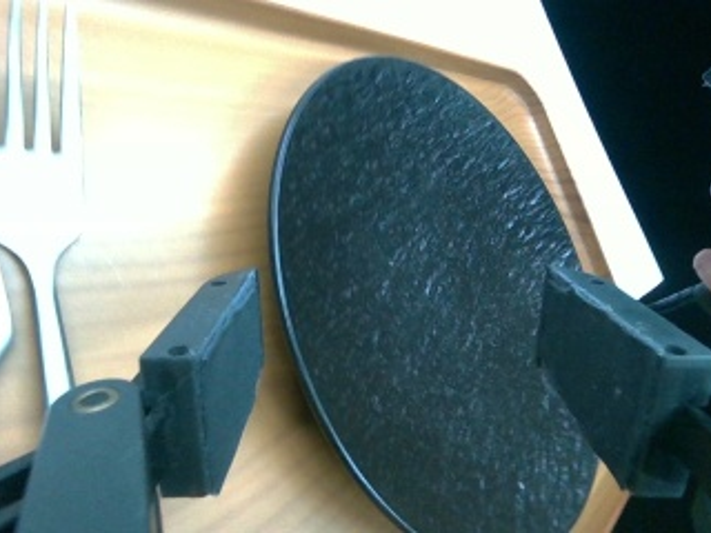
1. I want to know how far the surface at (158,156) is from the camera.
147 mm
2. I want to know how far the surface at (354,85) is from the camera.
186 mm
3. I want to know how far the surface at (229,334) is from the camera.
79 mm
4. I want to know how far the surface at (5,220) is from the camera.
115 mm
